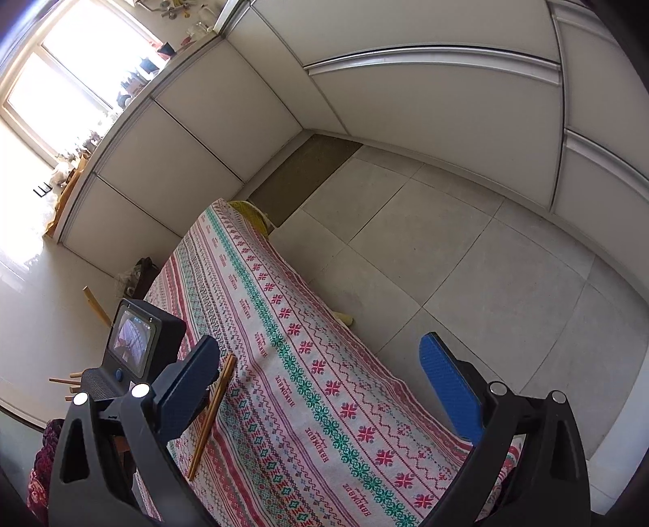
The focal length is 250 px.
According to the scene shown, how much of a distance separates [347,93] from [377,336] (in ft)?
2.239

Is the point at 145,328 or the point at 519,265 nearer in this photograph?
the point at 145,328

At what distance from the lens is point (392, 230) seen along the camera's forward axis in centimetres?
66.0

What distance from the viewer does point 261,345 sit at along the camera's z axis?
0.946 feet

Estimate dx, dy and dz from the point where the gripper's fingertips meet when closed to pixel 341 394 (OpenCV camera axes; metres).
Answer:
(0.019, 0.081, 0.083)

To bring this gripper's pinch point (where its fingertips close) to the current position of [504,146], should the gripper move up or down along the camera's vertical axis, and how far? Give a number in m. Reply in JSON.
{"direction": "up", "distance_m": 0.275}

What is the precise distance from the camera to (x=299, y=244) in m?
0.832

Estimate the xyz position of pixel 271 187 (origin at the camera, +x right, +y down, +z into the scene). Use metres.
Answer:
(-0.233, -0.387, 1.132)

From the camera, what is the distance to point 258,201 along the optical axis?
3.696 ft

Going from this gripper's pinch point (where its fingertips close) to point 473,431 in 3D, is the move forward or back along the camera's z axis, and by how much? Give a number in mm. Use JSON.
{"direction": "back", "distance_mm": 73}

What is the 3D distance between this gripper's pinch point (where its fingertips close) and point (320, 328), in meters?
0.159

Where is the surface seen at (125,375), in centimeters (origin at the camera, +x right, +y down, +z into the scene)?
(-16.3, 9.0, 14.7)

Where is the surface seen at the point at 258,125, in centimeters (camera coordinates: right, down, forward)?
(-28.1, -65.9, 99.3)

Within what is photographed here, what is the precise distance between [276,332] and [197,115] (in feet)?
3.329

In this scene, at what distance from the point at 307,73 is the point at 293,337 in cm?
79.7

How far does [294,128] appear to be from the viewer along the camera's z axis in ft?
3.572

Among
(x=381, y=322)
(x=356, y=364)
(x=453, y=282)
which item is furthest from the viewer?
(x=381, y=322)

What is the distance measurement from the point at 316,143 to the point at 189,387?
123.3 cm

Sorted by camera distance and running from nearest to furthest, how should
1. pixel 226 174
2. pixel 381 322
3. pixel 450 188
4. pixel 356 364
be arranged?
pixel 356 364
pixel 381 322
pixel 450 188
pixel 226 174

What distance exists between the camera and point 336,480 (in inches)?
6.60

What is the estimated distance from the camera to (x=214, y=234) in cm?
50.2

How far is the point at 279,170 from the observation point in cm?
118.3

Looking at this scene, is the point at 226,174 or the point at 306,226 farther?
the point at 226,174

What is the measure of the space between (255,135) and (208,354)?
45.46 inches

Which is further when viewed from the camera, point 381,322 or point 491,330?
point 381,322

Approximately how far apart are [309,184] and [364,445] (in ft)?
3.079

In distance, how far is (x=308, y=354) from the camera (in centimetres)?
25.2
